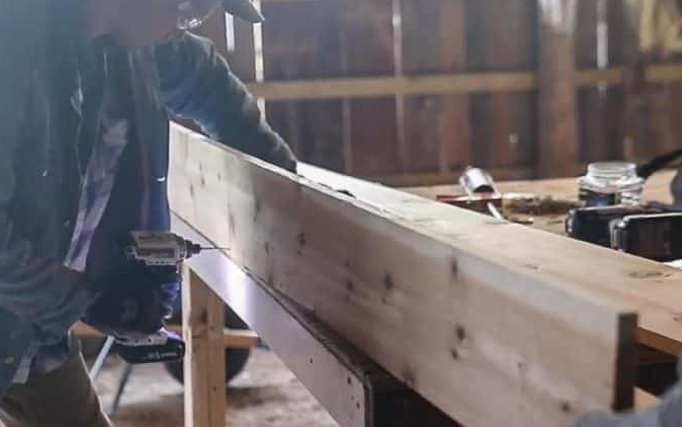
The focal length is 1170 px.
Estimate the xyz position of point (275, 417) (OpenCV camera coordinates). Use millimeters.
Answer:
(-219, 688, 3941)

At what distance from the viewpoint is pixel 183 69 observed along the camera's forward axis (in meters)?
2.44

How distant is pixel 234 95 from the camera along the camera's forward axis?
245 centimetres

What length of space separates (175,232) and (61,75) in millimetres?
609

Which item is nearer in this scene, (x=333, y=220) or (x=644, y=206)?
(x=333, y=220)

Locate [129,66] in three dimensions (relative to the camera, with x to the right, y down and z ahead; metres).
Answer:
(-0.39, -0.27, 2.17)

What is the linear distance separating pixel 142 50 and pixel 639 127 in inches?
145

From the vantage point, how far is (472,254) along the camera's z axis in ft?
3.67

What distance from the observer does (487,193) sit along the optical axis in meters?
2.73

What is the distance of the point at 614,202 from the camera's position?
2.64 meters

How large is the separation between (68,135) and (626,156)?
3923 millimetres

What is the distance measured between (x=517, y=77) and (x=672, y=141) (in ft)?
2.74

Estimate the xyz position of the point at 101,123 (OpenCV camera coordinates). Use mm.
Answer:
(-436, -164, 2123)

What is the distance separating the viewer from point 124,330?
2.16m

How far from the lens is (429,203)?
2102mm

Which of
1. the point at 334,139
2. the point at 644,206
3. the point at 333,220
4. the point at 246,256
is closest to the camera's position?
the point at 333,220

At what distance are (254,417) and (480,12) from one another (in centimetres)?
221

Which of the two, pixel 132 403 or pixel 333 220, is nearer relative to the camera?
pixel 333 220

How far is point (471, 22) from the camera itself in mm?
5214

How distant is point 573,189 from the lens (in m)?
3.01

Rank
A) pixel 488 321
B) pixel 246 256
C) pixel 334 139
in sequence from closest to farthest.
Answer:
pixel 488 321
pixel 246 256
pixel 334 139

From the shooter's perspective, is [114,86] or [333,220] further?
[114,86]
